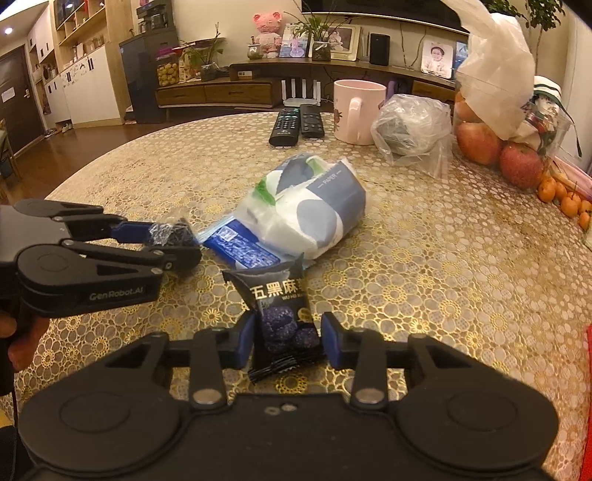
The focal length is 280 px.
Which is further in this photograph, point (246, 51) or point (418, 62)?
point (246, 51)

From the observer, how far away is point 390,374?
14.8cm

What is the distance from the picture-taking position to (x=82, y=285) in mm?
98

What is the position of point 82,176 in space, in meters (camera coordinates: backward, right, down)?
(-0.396, -0.395, -0.144)

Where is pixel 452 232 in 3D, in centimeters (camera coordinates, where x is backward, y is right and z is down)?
(-24.9, 16.7, -2.1)

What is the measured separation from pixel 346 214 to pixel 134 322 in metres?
0.186

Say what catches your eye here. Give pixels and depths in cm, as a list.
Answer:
- desk [426,259]: 22.4 cm
- black snack packet [281,315]: 13.3 cm

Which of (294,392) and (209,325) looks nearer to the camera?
(294,392)

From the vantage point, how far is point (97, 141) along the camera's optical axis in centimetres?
211.5

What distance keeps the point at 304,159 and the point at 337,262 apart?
0.293 ft

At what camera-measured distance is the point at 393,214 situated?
0.270 meters

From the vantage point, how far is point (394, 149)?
339 millimetres

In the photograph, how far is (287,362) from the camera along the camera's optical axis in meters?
0.129

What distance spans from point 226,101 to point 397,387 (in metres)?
1.992

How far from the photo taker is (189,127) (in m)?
0.502

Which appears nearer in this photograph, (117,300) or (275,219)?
(117,300)

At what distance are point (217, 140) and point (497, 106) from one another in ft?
1.460

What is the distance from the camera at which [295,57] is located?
1.499 m
